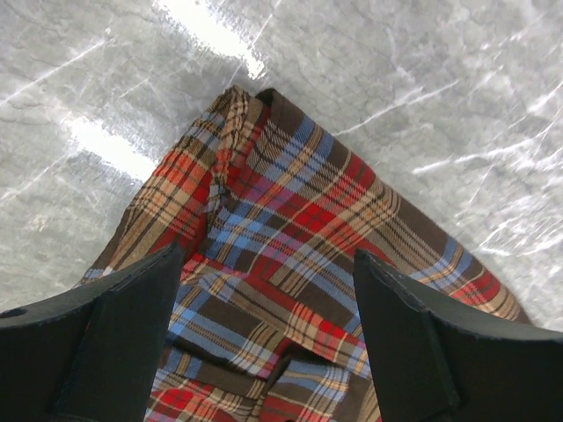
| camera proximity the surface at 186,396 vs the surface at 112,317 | the surface at 112,317 |
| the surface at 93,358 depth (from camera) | 8.2 cm |
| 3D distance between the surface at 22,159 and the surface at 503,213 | 29.8 cm |
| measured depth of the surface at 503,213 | 23.9 cm |
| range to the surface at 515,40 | 19.7 cm |
